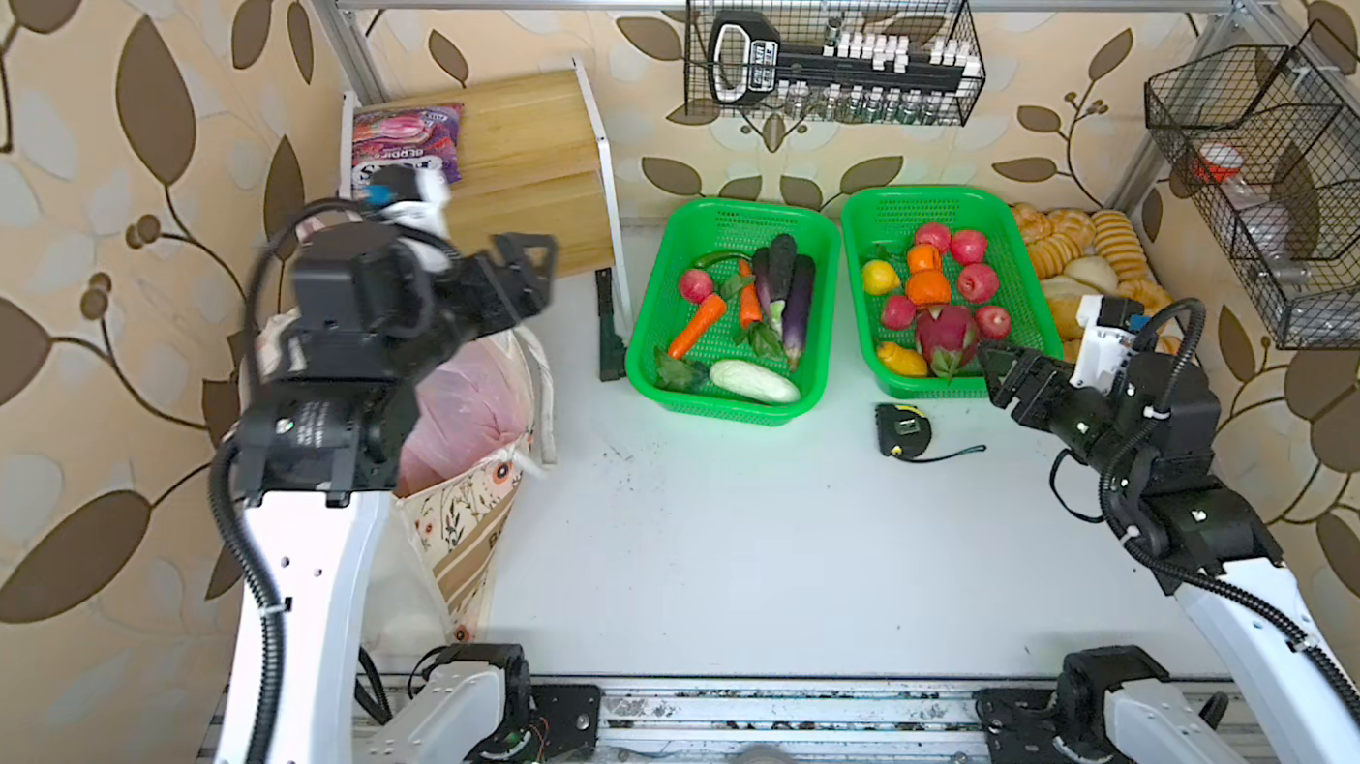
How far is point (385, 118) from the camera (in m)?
0.841
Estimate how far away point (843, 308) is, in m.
1.007
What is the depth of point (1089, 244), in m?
1.157
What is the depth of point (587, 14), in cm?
97.1
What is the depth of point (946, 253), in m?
1.123
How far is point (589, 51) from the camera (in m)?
1.015
